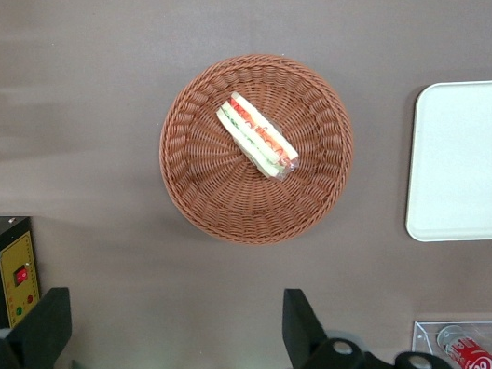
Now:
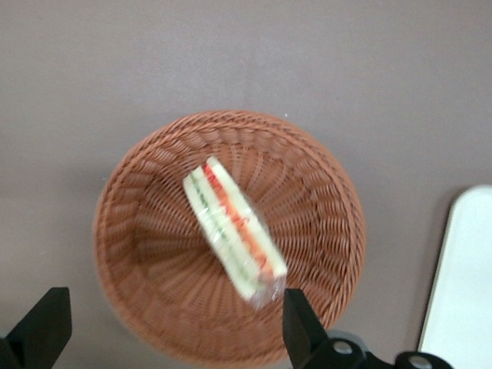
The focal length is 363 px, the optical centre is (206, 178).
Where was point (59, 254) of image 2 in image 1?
[133, 186]
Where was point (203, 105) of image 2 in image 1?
[221, 57]
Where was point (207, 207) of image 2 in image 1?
[237, 126]
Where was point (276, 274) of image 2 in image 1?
[291, 158]
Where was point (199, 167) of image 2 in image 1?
[226, 101]
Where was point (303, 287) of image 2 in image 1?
[314, 179]
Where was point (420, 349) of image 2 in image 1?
[408, 213]
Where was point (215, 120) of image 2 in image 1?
[233, 64]
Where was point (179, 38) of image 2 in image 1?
[196, 10]
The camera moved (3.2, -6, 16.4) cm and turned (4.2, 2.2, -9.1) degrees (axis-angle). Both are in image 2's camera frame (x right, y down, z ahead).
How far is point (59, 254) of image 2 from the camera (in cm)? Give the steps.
Match in image 1: (133, 186)
Lens distortion: small
Corrected for the turn = (133, 186) rotated by (-4.2, -2.2, 9.1) degrees = (116, 200)
Disparity in x = 116 - 59 = 57 px
Pixels from centre = 116 - 206 = -90 px
Depth = (focal length × move right - pixels from centre × move ahead) / disparity = (363 × 3.2 - (-90) × 16.4) / 57 = (1161.6 - (-1476)) / 57 = 2637.6 / 57 = 46.3 cm
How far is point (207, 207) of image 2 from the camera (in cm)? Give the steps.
Match in image 1: (237, 126)
Lens distortion: small
Corrected for the turn = (237, 126) rotated by (-4.2, -2.2, 9.1) degrees = (229, 157)
Disparity in y = 157 - 207 = -50 px
Pixels from centre = 157 - 178 = -21 px
Depth = (focal length × move down - pixels from centre × move ahead) / disparity = (363 × (-6) - (-21) × 16.4) / (-50) = (-2178 - (-344.4)) / (-50) = -1833.6 / (-50) = 36.7 cm
